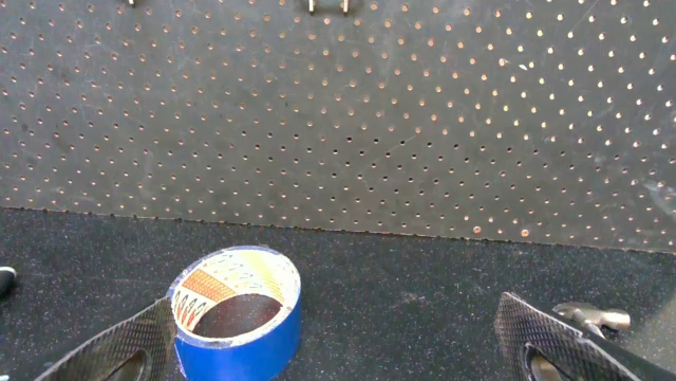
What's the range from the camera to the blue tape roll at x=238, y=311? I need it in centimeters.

27.9 centimetres

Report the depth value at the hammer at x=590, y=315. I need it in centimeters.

27.6 centimetres

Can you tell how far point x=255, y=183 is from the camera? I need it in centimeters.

36.0 centimetres

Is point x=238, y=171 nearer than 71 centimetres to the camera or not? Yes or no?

yes

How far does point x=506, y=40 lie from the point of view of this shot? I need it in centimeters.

28.8 centimetres

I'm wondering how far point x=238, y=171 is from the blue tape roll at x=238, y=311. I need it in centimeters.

14.2 centimetres

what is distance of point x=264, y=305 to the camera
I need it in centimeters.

28.1 centimetres

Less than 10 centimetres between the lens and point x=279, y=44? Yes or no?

no

